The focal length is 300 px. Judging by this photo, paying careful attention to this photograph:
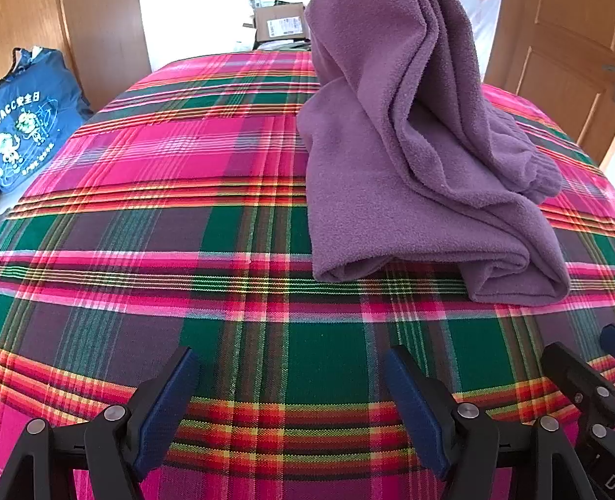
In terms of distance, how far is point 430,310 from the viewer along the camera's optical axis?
13.7 centimetres

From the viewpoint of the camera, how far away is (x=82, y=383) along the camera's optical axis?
0.335ft

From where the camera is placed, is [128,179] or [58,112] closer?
[128,179]

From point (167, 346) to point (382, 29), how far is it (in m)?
0.174

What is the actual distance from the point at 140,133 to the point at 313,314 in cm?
24.8

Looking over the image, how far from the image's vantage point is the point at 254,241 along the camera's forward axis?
0.160 m

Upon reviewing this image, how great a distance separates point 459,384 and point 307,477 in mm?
76

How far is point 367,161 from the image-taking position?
5.61 inches

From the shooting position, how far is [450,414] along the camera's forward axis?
0.231ft

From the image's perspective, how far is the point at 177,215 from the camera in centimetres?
17.2

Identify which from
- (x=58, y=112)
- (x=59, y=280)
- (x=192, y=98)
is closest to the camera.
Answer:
(x=59, y=280)

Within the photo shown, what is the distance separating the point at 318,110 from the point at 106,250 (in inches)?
6.30

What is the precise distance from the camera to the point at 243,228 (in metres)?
0.167

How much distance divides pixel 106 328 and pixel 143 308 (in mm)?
23

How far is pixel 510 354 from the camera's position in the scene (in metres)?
0.120

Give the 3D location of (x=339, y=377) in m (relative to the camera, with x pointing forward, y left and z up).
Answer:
(0.115, -0.014, -0.052)

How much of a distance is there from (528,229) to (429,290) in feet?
0.199

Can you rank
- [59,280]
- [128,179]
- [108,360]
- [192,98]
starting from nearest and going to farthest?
[108,360]
[59,280]
[128,179]
[192,98]

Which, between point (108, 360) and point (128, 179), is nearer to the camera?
point (108, 360)

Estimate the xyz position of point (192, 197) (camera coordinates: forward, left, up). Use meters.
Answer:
(0.184, 0.074, 0.035)

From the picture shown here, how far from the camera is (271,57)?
0.429m

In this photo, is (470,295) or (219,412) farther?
(470,295)

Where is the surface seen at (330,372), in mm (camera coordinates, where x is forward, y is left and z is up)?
(116, -10, -50)
